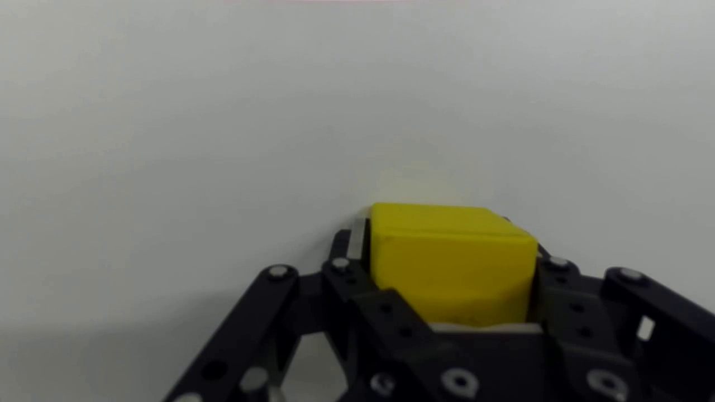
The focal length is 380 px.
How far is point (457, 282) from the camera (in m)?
0.126
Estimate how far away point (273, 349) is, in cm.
10.1
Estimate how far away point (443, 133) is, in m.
0.166
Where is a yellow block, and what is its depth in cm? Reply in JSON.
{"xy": [453, 273], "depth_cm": 12.5}
